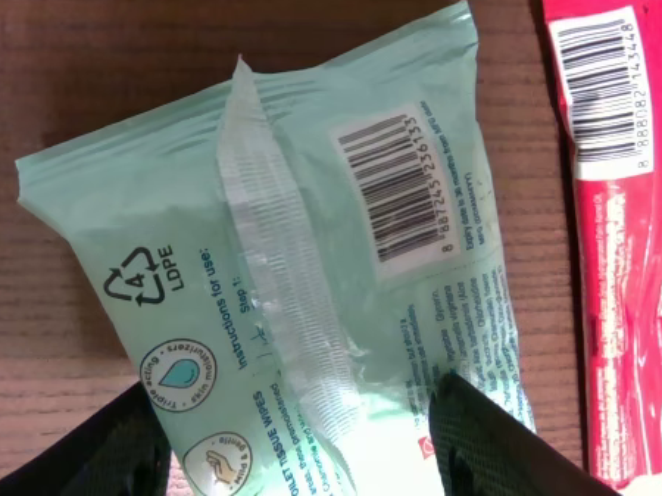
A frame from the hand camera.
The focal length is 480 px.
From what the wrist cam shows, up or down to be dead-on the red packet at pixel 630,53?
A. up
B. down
A
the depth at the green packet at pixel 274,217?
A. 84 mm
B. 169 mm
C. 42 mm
A
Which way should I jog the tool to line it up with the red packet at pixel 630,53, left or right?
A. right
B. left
A
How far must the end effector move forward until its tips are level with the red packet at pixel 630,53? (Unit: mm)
28 mm.
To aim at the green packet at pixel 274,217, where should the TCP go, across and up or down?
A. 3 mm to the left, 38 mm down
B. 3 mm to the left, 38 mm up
B
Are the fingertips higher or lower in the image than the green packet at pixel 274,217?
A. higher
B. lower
B
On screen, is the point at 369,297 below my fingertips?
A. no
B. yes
A
